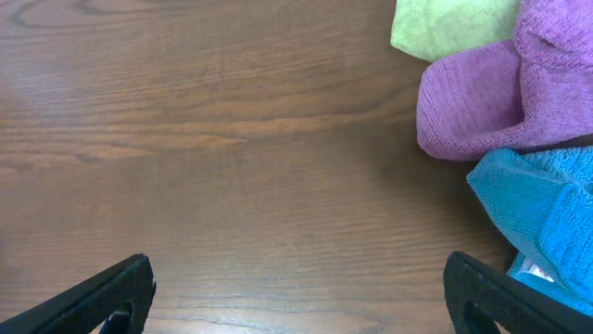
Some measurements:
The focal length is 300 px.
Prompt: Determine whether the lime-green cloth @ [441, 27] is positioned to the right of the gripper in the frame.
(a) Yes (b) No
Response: a

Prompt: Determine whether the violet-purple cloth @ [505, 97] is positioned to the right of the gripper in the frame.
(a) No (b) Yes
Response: b

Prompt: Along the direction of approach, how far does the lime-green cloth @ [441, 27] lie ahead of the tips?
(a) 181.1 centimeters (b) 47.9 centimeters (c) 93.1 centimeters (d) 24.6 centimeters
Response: d

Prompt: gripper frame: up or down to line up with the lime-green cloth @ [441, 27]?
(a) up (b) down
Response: a

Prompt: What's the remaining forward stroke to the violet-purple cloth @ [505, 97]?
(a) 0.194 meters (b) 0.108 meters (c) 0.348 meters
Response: a

